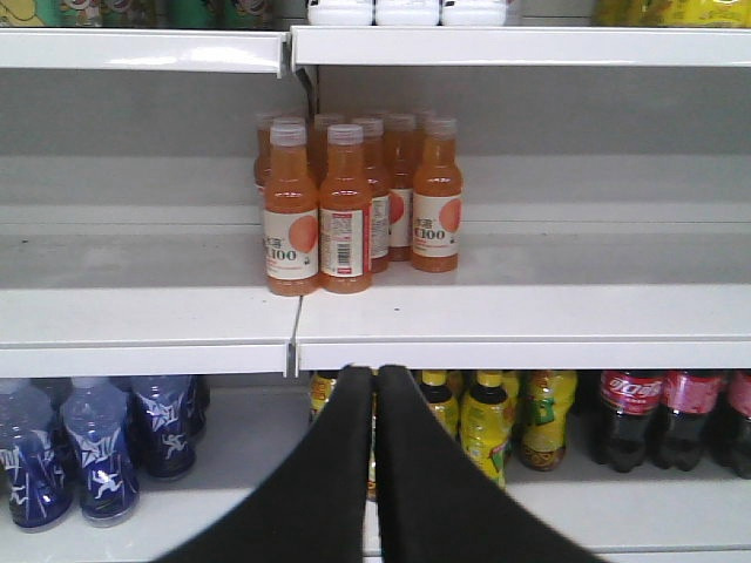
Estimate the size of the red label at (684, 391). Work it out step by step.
True span ~ 6.9 cm
Opposite edges: (664, 388), (716, 396)
Span in the image = sqrt((716 - 664)**2 + (396 - 388)**2) = 53 px
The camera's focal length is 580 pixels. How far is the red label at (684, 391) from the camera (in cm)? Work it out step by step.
Distance from the camera = focal length * true span / span in the image = 580 * 6.9 / 53 = 75.5 cm
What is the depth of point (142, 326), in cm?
62.0
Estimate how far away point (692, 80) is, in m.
0.838
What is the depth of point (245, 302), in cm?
67.7
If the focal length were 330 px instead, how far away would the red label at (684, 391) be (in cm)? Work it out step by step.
Distance from the camera = focal length * true span / span in the image = 330 * 6.9 / 53 = 43.0 cm
